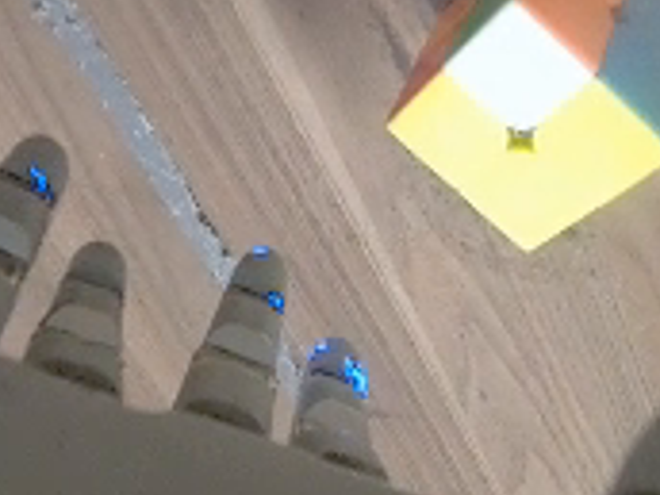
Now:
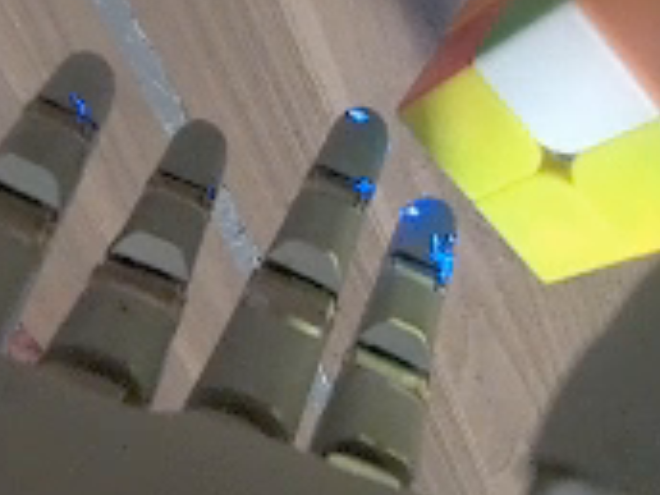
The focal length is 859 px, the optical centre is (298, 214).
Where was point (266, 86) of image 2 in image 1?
[264, 154]
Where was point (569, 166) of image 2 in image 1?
[530, 139]
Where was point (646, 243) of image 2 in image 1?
[605, 192]
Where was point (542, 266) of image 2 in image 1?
[520, 235]
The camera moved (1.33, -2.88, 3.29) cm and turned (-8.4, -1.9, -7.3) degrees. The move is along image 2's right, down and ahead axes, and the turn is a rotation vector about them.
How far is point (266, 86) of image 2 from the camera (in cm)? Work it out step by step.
In image 1: (264, 154)
Lens distortion: small, but non-square pixels can throw off triangulation
Estimated depth ≈ 27.1 cm
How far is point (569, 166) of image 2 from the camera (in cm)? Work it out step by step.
In image 1: (530, 139)
Lens distortion: small
Without the rotation = (530, 139) rotated by (8.4, 1.9, 7.3) degrees = (582, 42)
Disparity in y = 42 - 166 = -124 px
Pixels from centre = 42 - 214 = -172 px
Depth = (focal length · move down - pixels from centre · move ahead) / disparity = (859 · (-2.88) - (-172) · 3.29) / (-124) = (-2473.92 - (-565.88)) / (-124) = -1908.04 / (-124) = 15.4 cm
